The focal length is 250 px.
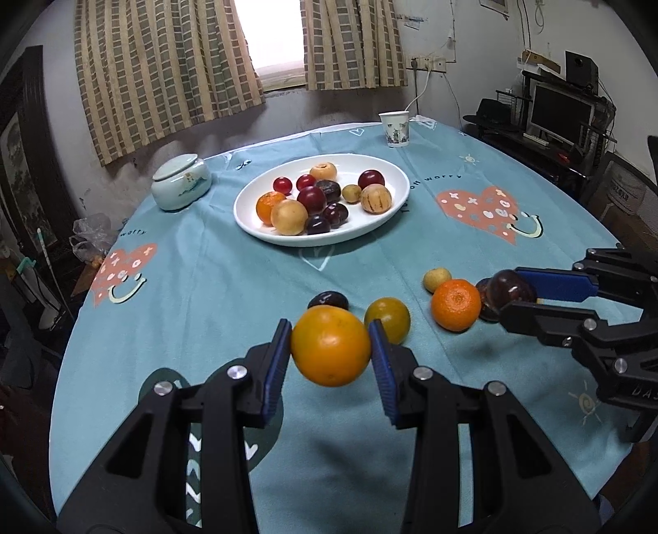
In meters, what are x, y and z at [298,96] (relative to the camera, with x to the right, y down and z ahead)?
(-0.140, -0.748, 0.973)

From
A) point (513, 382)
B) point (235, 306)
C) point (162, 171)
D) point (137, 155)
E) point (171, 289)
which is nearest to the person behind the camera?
point (513, 382)

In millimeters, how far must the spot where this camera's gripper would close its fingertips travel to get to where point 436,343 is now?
115

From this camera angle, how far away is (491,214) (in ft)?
1.017

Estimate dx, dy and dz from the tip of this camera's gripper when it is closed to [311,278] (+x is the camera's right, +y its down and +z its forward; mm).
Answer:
(-17, -16, 129)

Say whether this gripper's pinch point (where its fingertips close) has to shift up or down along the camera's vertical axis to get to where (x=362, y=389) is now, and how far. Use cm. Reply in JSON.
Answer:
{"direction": "down", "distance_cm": 6.2}

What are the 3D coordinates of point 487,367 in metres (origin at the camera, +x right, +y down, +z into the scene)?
(0.130, 0.088, 0.165)

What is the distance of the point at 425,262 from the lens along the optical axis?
258 millimetres

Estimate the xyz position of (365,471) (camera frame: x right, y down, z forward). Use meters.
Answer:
(0.024, 0.139, 0.122)

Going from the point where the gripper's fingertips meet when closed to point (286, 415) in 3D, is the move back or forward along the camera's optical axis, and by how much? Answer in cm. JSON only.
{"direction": "forward", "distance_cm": 2.9}

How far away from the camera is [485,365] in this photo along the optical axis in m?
0.166

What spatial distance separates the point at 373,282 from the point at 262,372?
0.598 feet

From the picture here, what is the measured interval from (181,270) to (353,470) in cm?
29.8

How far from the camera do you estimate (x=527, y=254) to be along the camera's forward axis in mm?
247

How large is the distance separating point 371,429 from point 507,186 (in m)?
0.438

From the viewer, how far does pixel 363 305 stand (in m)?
0.229

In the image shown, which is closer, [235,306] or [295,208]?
[235,306]

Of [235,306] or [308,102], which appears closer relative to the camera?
[235,306]

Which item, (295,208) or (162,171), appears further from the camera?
(162,171)

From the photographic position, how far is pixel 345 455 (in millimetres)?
133

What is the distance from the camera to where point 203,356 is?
0.656 feet

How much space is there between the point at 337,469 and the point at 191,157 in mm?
547

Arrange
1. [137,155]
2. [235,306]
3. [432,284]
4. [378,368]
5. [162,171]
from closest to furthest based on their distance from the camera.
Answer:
[378,368]
[432,284]
[235,306]
[162,171]
[137,155]

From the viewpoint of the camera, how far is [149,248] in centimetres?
34.2

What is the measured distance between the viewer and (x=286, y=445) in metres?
0.141

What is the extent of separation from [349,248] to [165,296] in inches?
9.14

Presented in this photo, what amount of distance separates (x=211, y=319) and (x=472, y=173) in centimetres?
47.4
